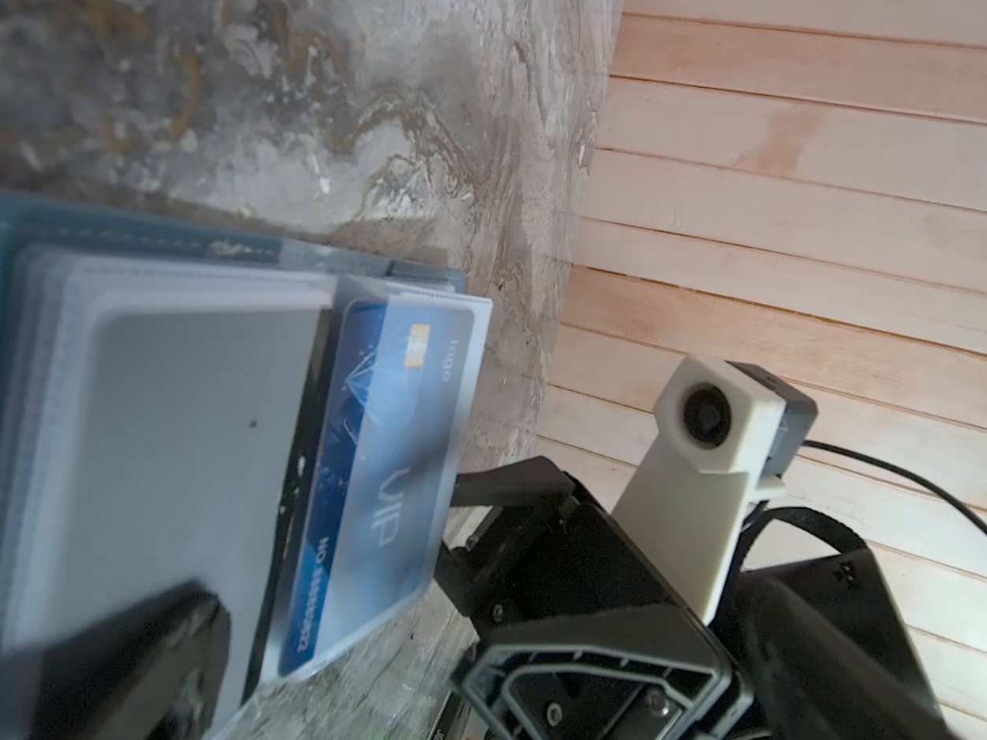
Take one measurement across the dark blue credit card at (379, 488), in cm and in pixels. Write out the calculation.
Actual size: about 8.8 cm
Endpoints: (351, 640), (415, 303)
Size in the image = sqrt((415 - 351)^2 + (640 - 303)^2) = 343 px
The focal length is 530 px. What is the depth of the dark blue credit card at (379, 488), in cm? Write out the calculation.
Distance = focal length * actual size / size in the image = 530 * 8.8 / 343 = 13.6 cm
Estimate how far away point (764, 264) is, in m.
0.54
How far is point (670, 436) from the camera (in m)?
0.20
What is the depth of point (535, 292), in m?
0.37
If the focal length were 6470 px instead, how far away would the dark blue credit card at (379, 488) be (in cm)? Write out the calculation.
Distance = focal length * actual size / size in the image = 6470 * 8.8 / 343 = 166.0 cm
